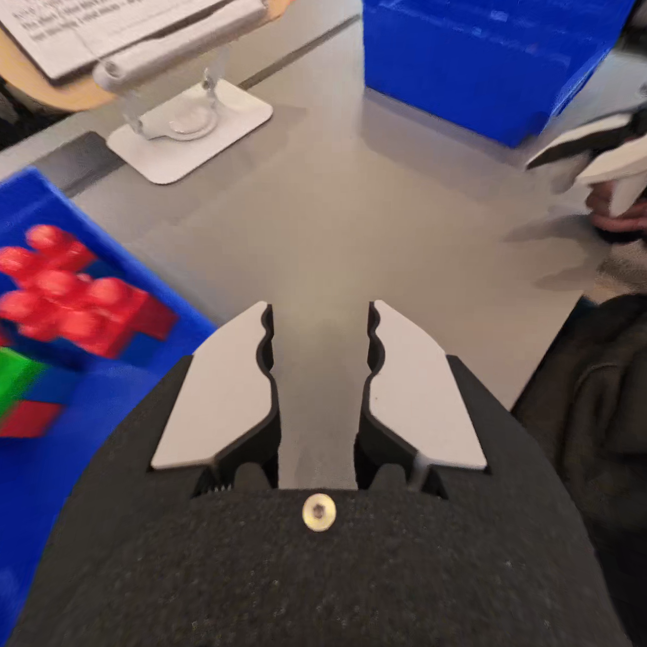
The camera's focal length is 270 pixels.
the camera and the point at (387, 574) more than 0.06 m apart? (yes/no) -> No.
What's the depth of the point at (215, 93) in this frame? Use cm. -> The point at (215, 93) sits about 44.5 cm away.
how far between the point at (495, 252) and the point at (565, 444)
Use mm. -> The distance is about 219 mm.
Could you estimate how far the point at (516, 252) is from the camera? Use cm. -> The camera is 31.2 cm from the point at (516, 252).
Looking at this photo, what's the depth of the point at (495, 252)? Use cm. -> The point at (495, 252) sits about 31.3 cm away.
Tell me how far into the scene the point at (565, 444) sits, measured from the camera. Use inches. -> Roughly 11.3 in.
